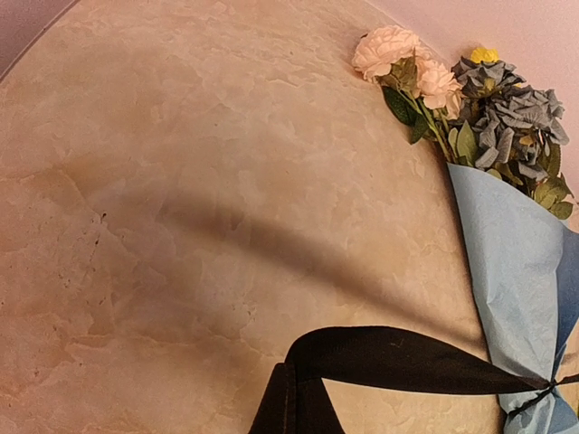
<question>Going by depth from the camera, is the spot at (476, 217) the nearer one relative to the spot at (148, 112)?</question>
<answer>No.</answer>
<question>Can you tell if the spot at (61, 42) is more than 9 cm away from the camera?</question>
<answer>Yes.</answer>
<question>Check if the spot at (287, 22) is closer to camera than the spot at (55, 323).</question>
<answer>No.</answer>
